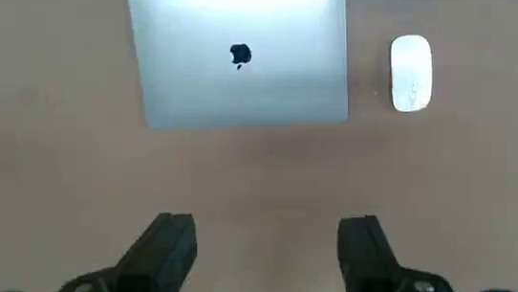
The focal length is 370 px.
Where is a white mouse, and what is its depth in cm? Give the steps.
Position in the image: (410, 50)
Edges: (410, 34), (413, 111)
Size in the image = sqrt((413 - 410)^2 + (111 - 34)^2) = 77 px
Physical size ≈ 11.2 cm
Distance from the camera = focal length * physical size / size in the image = 370 * 11.2 / 77 = 53.8 cm
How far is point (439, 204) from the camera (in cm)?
59.8
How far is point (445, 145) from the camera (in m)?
0.57
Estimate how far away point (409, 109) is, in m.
0.55
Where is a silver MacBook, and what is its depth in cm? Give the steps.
Position in the image: (236, 53)
Edges: (138, 59), (346, 47)
Size in the image = sqrt((346 - 138)^2 + (59 - 47)^2) = 208 px
Physical size ≈ 30.5 cm
Distance from the camera = focal length * physical size / size in the image = 370 * 30.5 / 208 = 54.3 cm
